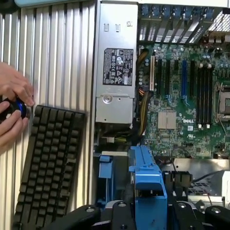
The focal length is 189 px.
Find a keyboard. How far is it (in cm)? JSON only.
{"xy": [49, 167], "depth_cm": 46.0}
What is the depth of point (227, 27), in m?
0.419
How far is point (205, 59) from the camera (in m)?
0.479
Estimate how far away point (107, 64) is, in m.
0.327
